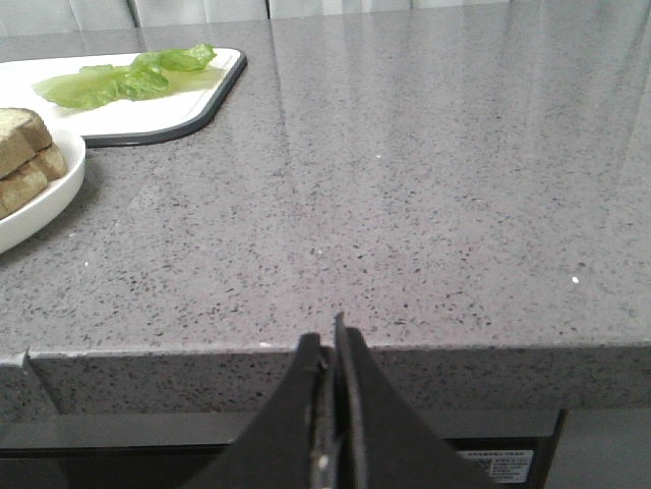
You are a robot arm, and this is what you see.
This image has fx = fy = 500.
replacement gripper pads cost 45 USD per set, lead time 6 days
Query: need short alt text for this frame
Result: A speckled stone countertop with food at the left and a dark gripper reaching in from the bottom.
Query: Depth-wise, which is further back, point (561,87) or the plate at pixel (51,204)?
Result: Point (561,87)
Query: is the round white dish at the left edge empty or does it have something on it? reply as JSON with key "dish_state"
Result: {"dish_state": "has something on it"}
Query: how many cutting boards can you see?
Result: There is one cutting board, at the top left.
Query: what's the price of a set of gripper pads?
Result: A set of gripper pads costs 45 USD.
